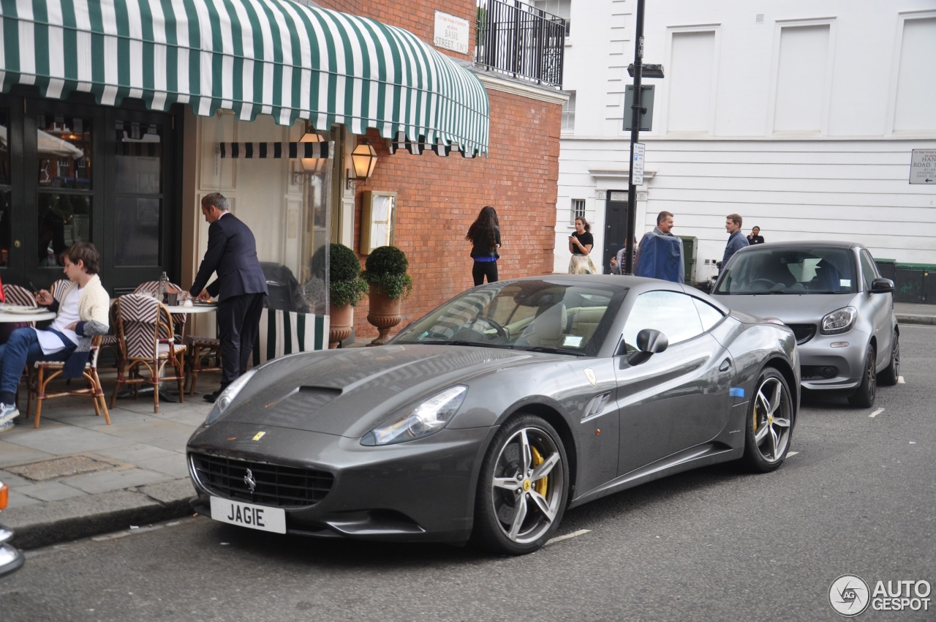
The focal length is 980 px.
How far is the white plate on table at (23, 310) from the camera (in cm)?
777.0
